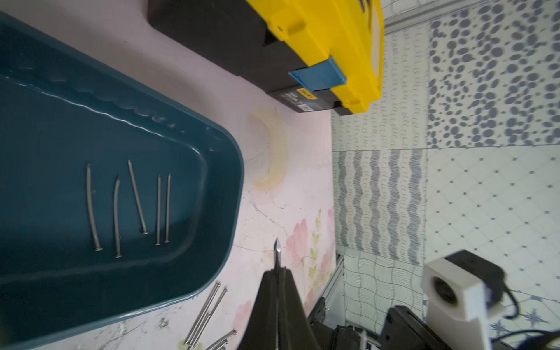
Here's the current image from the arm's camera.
- range to the spot at (259, 61): 25.1 cm
- measured distance the spot at (113, 246) to the spot at (61, 179): 7.1 cm
- the spot at (288, 104) camera distance: 41.1 cm
- sensor-to-spot at (107, 157) distance: 18.4 cm
- the spot at (61, 179)-to-spot at (115, 273) depth gap: 2.4 cm
- estimated 3D distance, the spot at (107, 157) to the spot at (508, 155): 78.6 cm
- camera range to the spot at (113, 246): 19.0 cm
- camera depth of the spot at (508, 155): 48.0 cm
